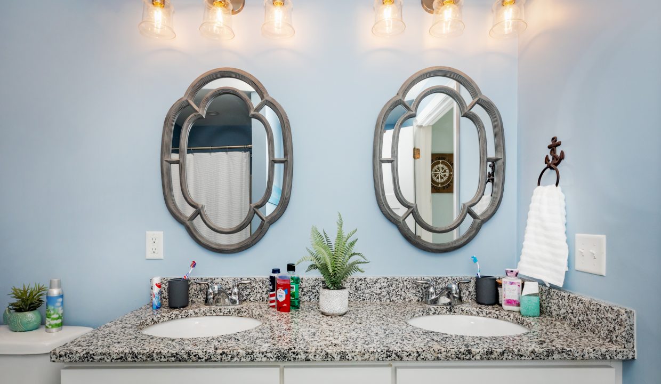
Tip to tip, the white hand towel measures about 0.3m.
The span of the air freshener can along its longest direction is 0.2m.
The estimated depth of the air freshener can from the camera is 1.5m.
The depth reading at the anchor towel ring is 1.4m.
